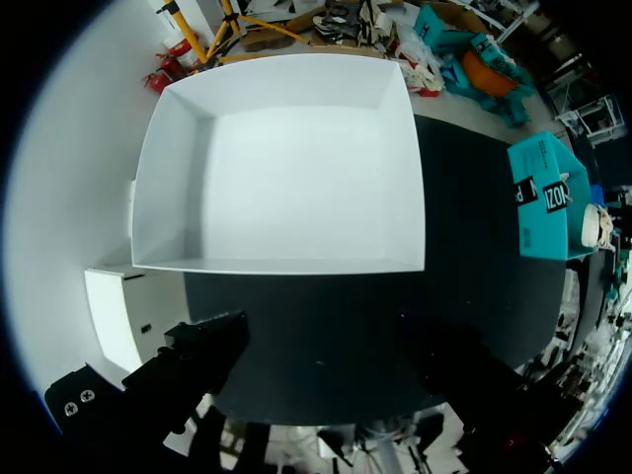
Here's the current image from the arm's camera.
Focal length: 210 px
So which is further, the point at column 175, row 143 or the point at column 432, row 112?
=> The point at column 432, row 112.
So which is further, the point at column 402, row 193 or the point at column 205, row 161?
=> The point at column 205, row 161.
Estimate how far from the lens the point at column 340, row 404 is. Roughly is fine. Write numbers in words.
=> Fourteen inches.
